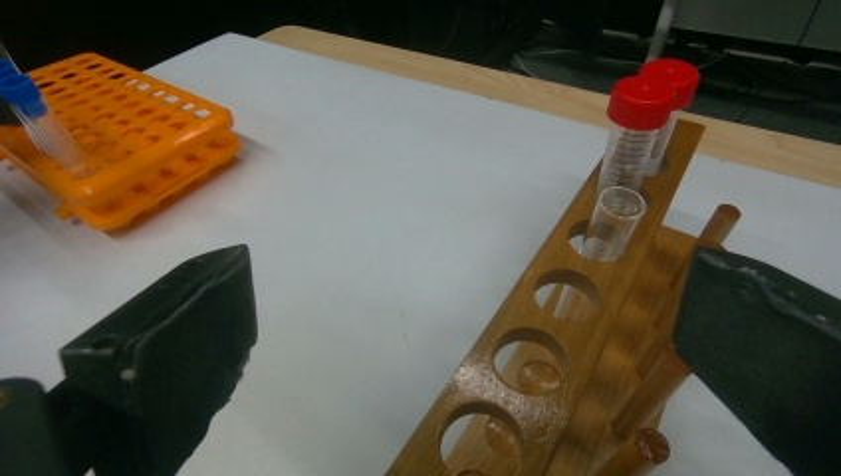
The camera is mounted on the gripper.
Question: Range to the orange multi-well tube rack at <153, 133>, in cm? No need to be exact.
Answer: 32

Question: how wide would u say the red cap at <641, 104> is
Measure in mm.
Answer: 20

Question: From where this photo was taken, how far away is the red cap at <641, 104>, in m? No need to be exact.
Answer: 0.15

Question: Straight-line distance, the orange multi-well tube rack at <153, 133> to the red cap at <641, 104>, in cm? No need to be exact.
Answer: 33

